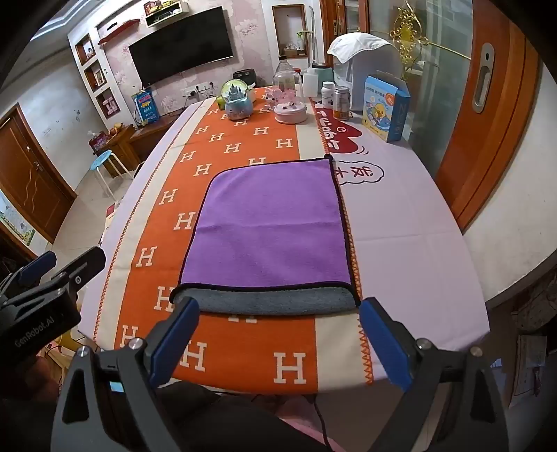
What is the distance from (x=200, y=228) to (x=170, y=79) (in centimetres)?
243.9

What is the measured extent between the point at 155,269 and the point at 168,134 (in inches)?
25.43

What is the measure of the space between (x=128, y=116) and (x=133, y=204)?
248.9 cm

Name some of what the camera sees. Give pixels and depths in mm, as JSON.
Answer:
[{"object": "towel", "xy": [268, 229], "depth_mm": 381}]

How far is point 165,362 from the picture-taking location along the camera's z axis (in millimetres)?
70

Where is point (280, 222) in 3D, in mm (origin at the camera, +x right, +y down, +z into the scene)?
(2, -29, 387)

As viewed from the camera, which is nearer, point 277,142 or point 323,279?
point 323,279

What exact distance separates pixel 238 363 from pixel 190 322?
0.694ft

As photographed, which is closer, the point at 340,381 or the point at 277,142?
the point at 340,381

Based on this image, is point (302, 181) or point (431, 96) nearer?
point (302, 181)

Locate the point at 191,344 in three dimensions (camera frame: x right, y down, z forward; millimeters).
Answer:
(-139, 167, 285)

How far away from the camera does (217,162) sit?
537 millimetres

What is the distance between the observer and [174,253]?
15.23 inches

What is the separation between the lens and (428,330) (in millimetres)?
249

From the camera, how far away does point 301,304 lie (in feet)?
0.953

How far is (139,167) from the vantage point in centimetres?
208.2

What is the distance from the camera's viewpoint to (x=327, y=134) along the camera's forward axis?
55.7 centimetres

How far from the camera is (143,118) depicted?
6.259 ft
